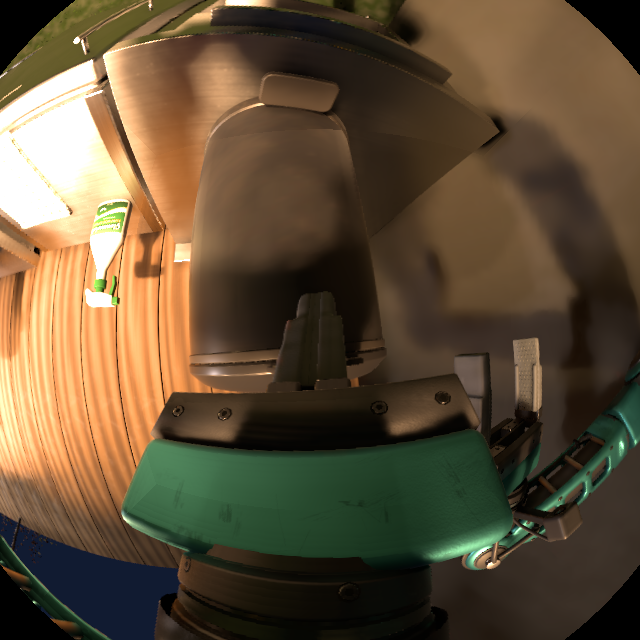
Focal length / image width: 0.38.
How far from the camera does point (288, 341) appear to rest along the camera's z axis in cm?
10.6

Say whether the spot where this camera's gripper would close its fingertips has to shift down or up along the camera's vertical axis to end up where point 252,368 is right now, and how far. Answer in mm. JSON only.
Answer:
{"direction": "down", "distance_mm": 43}

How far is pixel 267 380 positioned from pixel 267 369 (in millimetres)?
13

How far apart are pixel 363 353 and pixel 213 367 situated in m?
0.134

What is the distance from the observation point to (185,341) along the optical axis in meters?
0.611

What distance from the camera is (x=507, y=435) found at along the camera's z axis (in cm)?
15.7

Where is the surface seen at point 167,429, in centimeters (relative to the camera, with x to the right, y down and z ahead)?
(-4.6, 3.3, 5.8)

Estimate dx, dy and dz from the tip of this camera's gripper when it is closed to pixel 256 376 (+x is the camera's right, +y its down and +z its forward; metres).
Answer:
(-0.050, 0.050, 0.032)

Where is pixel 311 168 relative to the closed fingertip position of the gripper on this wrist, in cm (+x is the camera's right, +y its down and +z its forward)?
(-0.9, -15.5, 6.8)

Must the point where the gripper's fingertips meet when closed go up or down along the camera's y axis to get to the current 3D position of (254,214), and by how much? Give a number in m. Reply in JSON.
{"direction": "up", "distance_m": 0.092}

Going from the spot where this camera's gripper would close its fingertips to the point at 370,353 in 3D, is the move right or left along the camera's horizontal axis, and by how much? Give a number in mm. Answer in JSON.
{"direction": "right", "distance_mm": 48}

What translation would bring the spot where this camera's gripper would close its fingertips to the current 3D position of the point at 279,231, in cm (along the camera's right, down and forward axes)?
(-3.5, -7.3, 4.9)

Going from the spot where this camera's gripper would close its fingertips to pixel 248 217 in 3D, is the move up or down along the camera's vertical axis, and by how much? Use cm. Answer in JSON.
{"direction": "up", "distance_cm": 8.9}

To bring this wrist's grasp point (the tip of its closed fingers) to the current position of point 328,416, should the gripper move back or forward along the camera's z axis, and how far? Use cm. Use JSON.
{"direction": "back", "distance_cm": 9.5}

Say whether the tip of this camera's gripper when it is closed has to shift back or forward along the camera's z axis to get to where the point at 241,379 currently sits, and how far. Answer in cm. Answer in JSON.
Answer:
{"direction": "forward", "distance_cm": 3.7}

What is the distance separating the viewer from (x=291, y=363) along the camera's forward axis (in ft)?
0.304

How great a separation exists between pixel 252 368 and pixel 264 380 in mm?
14

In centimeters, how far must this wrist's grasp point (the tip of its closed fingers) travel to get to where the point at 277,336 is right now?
5.3

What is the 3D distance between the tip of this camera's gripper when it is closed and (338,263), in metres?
0.082

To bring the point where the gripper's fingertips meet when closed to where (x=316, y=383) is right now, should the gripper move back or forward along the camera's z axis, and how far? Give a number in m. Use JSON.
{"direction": "back", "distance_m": 0.072}
